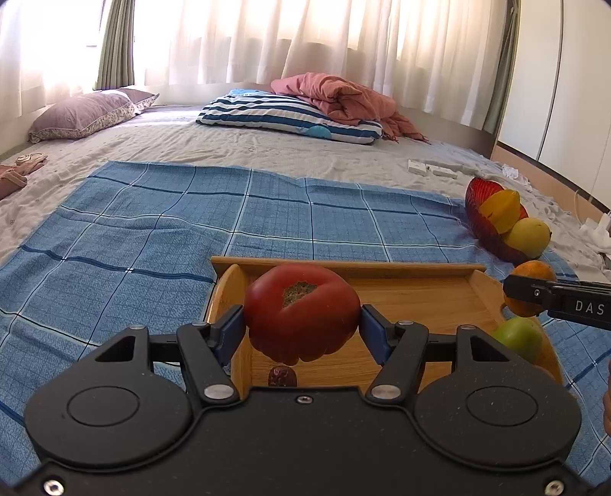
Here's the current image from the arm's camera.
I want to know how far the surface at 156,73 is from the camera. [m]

1.214 m

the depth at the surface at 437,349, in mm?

87 mm

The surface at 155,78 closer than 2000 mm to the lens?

yes

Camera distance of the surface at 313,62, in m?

1.316 m

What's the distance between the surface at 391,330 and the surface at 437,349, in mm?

20 mm

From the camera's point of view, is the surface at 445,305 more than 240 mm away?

yes

